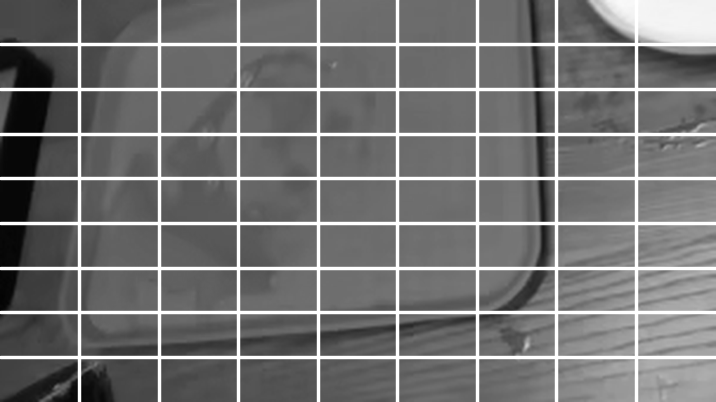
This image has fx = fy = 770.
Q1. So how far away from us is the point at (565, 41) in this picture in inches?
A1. 20.9

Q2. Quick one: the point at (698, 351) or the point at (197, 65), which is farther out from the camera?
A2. point at (197, 65)

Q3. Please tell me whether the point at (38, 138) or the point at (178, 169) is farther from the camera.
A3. point at (38, 138)

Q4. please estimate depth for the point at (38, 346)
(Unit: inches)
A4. 27.5

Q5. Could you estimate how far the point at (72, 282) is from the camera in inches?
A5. 27.0

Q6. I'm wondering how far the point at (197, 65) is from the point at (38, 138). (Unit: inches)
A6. 7.3

